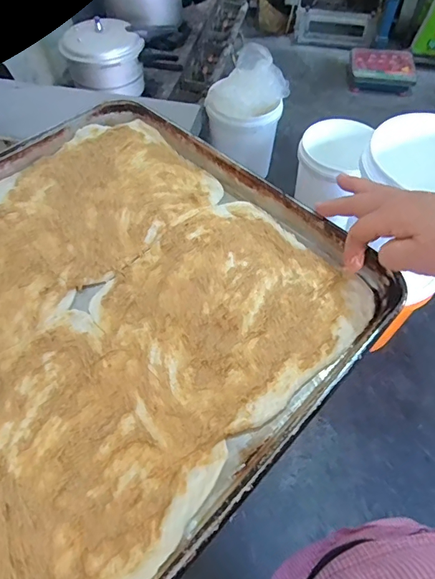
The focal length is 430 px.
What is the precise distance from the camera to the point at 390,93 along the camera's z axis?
2.240 m

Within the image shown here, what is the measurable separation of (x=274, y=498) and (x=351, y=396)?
0.392m

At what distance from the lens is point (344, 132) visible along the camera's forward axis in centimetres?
149.2

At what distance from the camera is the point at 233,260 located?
1.297 ft

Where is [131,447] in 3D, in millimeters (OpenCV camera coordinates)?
(-61, 111, 300)

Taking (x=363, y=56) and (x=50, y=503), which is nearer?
(x=50, y=503)

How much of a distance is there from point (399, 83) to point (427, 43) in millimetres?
276

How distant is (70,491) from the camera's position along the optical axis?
28.4 centimetres

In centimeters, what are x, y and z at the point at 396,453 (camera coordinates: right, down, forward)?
(52.2, 48.0, 125.0)

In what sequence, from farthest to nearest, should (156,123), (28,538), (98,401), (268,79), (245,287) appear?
1. (268,79)
2. (156,123)
3. (245,287)
4. (98,401)
5. (28,538)

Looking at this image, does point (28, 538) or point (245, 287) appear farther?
point (245, 287)

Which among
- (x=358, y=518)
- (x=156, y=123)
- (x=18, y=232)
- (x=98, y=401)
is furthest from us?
(x=358, y=518)

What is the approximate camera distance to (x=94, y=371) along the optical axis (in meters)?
0.333

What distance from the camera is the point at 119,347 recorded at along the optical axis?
13.64 inches

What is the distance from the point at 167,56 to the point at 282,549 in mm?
1607

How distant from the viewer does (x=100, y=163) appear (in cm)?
47.3

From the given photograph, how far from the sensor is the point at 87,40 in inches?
55.73

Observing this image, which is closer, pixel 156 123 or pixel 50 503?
pixel 50 503

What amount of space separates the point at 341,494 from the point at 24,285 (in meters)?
1.117

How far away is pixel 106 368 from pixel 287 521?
3.340 feet

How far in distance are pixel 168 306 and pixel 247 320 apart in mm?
69

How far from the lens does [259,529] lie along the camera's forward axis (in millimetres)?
1129

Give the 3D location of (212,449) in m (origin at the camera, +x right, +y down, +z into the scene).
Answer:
(-0.004, 0.114, 0.306)
